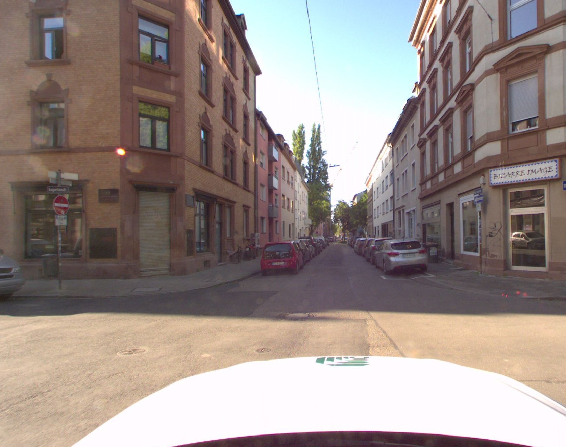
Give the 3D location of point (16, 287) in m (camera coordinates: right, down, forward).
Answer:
(-6.97, 1.70, 10.10)

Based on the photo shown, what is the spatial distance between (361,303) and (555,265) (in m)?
7.14

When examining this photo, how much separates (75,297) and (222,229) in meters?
9.28

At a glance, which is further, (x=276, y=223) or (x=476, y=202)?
(x=276, y=223)

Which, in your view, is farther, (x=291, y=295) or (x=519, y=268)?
(x=519, y=268)

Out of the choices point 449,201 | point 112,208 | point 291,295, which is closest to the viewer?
point 291,295

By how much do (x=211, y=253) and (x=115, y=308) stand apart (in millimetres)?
8835

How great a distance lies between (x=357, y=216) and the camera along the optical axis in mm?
67879

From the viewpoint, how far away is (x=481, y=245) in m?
11.2

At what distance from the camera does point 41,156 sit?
14.0 m

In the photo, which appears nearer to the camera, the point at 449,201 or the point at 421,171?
the point at 449,201

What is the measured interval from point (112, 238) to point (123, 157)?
2.93 m

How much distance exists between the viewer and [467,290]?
8911 mm

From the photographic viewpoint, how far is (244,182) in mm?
23736

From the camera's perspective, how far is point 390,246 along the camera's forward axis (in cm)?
1317

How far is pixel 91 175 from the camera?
13.5 metres

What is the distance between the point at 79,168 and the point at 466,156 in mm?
15349

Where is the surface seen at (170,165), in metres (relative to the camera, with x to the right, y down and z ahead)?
(-4.28, -2.25, 13.97)

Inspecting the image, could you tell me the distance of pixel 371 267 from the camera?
16.5m

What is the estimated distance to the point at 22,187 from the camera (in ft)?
46.0

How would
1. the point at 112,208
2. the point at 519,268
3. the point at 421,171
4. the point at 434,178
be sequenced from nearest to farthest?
the point at 519,268 → the point at 112,208 → the point at 434,178 → the point at 421,171

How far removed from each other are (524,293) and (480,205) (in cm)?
434

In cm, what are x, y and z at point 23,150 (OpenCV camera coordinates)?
(-952, -267, 1429)
